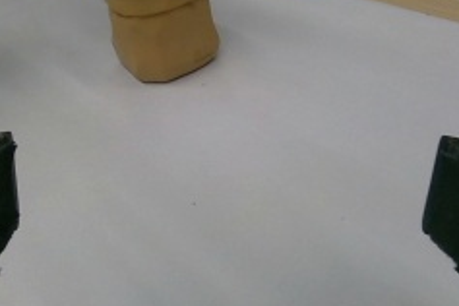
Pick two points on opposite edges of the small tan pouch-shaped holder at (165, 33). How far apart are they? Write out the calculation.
Actual size ≈ 7.3 cm
Edge pixels: (113, 28), (210, 10)
Apparent size = √((210 - 113)² + (28 - 10)²) = 99 px
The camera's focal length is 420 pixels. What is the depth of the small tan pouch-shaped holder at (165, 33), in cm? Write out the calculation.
Distance from the camera = focal length · actual size / apparent size = 420 · 7.3 / 99 = 31.0 cm
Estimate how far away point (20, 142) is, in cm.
29.0
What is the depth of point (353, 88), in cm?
29.8
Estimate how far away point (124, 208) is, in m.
0.238
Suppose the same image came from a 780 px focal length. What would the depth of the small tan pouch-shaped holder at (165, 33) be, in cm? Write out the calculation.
Distance from the camera = focal length · actual size / apparent size = 780 · 7.3 / 99 = 57.5 cm
